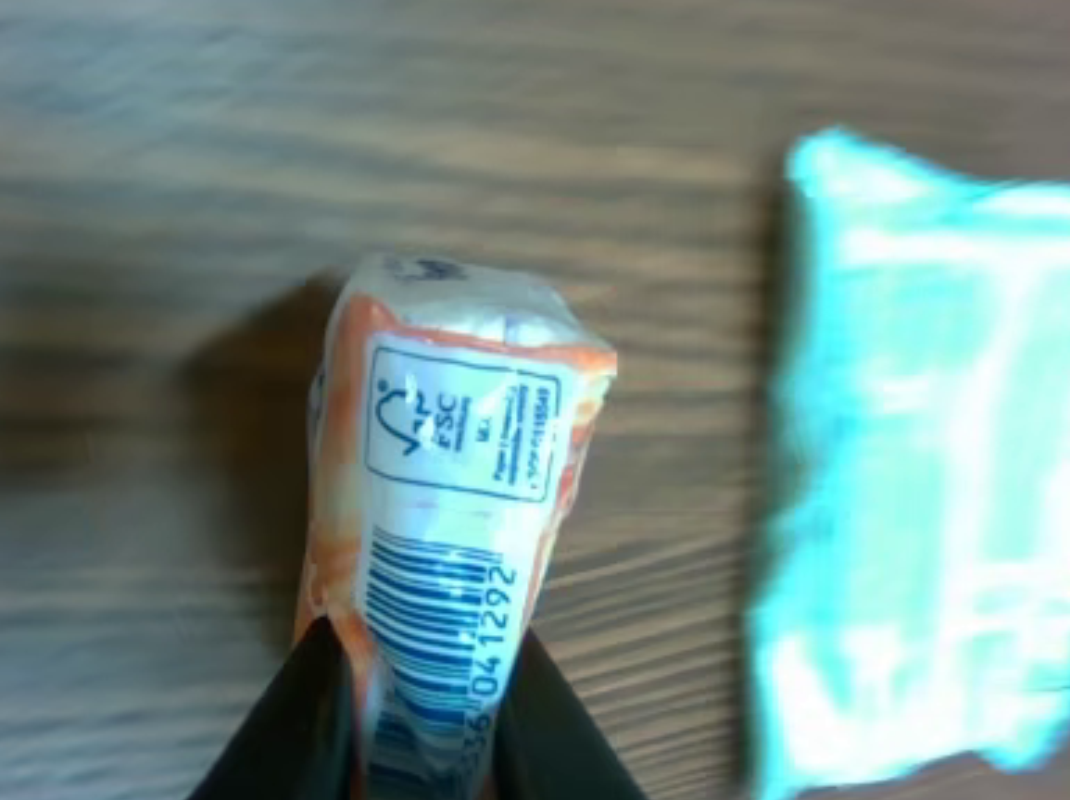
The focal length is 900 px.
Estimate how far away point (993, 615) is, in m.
0.180
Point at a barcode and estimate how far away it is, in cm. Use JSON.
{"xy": [443, 618], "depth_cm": 7.6}
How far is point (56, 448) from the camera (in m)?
0.128
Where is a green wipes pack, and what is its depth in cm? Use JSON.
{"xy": [974, 287], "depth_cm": 16.3}
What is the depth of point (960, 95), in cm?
19.3
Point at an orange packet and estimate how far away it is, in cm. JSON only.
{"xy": [468, 373], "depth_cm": 7.4}
